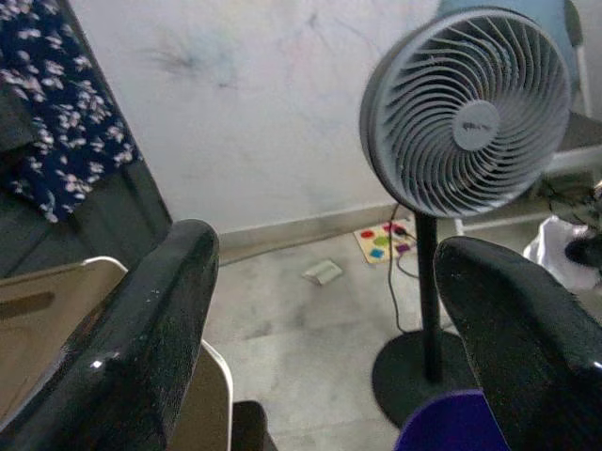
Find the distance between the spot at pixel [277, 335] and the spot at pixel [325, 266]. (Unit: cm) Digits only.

30.6

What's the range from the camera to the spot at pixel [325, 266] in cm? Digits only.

129.6

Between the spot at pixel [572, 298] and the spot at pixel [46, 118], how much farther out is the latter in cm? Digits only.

75.8

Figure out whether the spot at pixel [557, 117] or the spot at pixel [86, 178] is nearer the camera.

spot at pixel [557, 117]

